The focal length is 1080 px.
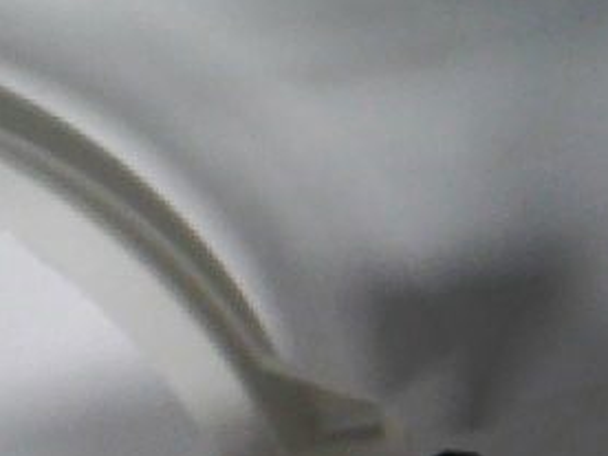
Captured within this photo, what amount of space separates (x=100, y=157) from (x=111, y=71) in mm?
22

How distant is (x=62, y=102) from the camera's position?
0.414ft

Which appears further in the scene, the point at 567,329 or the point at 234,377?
the point at 567,329

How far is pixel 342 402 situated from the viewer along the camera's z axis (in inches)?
4.20

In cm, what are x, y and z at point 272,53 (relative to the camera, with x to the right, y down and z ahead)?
(-0.4, -2.0, 12.3)

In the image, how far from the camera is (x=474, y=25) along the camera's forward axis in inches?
4.75

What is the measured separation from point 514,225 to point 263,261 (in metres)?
0.03

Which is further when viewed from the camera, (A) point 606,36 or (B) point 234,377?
(A) point 606,36

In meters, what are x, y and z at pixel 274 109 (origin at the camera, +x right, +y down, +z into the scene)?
(-0.003, -0.014, 0.124)

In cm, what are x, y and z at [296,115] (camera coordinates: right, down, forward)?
(-0.1, -1.3, 12.4)

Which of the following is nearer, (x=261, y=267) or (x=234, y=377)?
(x=234, y=377)

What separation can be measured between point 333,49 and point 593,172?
3.3 cm

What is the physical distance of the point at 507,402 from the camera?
13.1 centimetres

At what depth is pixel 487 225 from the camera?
0.13 m

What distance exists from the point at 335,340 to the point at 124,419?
2.8 cm

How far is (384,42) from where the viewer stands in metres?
0.12

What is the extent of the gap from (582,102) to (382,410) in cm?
4.3

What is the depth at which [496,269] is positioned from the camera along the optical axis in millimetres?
127

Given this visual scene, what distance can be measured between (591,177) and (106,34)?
0.189 ft

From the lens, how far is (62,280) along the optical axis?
0.13m

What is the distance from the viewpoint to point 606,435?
0.13 metres
